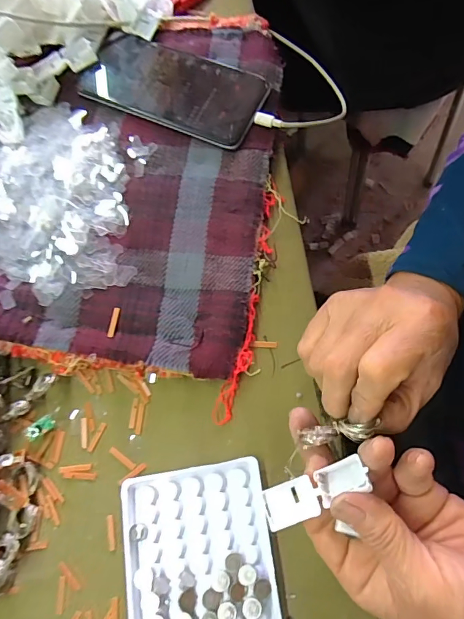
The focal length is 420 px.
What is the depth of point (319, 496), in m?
0.209
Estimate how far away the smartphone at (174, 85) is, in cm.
36.3
